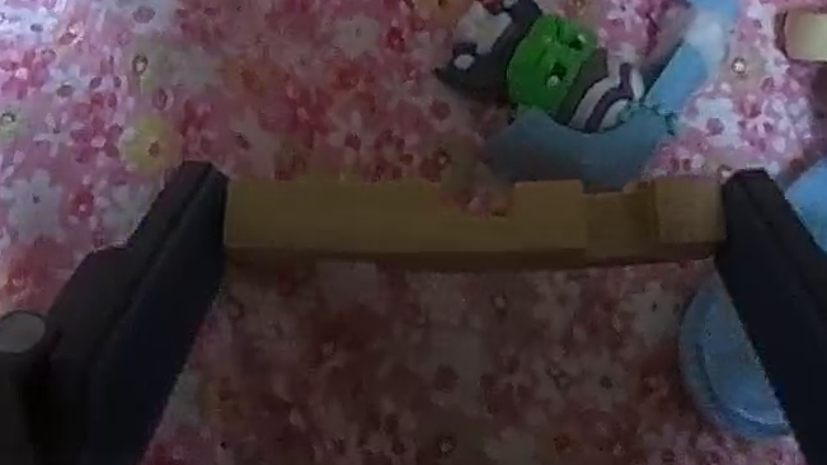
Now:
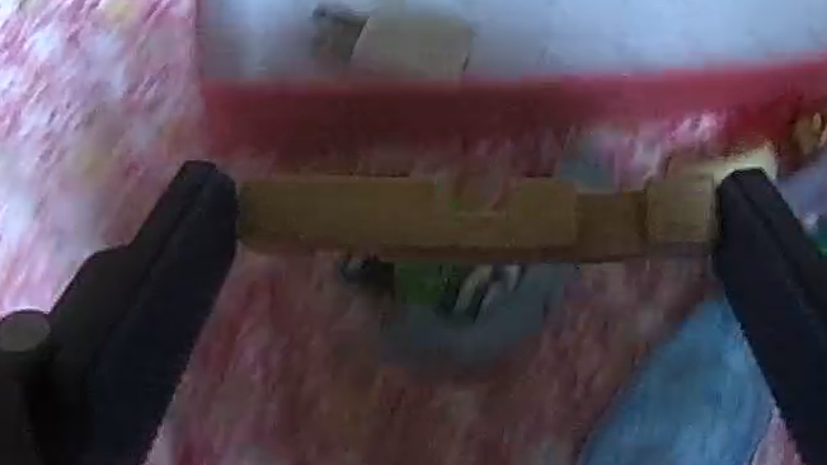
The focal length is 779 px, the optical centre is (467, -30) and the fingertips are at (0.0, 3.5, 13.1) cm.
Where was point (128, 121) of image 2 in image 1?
out of view
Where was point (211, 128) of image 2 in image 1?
out of view
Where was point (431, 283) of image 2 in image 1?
[550, 86]
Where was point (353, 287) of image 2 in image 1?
[454, 93]
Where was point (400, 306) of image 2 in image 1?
[511, 113]
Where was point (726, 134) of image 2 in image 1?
out of view
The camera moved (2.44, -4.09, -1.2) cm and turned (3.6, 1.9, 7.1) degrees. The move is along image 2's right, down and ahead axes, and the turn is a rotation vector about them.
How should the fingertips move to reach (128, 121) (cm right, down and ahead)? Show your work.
Match in image 1: out of view, so can't triangulate
Estimated depth ≈ 20.6 cm
Right of the camera ≈ -9.7 cm
Down from the camera ≈ 4.3 cm
From the fingertips = (right, down, depth) - fingertips = (-9.7, 4.3, 20.6) - (0.0, 3.5, 13.1) = (-9.7, 0.8, 7.5) cm
Between the fingers? no
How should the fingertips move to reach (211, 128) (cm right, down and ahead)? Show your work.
Match in image 1: out of view, so can't triangulate
Estimated depth ≈ 19.4 cm
Right of the camera ≈ -6.7 cm
Down from the camera ≈ 4.2 cm
From the fingertips = (right, down, depth) - fingertips = (-6.7, 4.2, 19.4) - (0.0, 3.5, 13.1) = (-6.7, 0.7, 6.3) cm
Between the fingers? no
